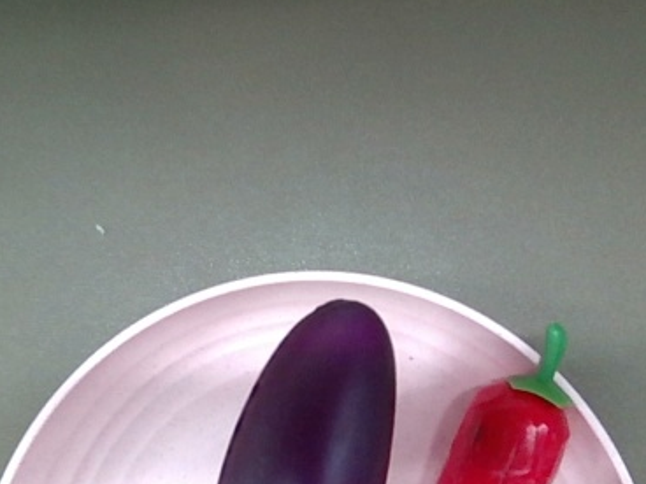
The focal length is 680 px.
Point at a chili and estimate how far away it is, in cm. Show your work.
Location: (504, 467)
Opposite edges: (456, 432), (556, 475)
Size in the image = √((556 - 456)² + (475 - 432)²) = 109 px
Actual size ≈ 3.0 cm
Distance = focal length × actual size / size in the image = 680 × 3.0 / 109 = 18.7 cm
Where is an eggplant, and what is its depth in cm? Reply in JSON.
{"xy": [309, 430], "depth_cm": 14.8}
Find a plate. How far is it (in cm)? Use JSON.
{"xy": [107, 449], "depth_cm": 20.9}
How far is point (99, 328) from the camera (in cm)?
22.9
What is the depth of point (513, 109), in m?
0.235
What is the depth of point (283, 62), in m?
0.238
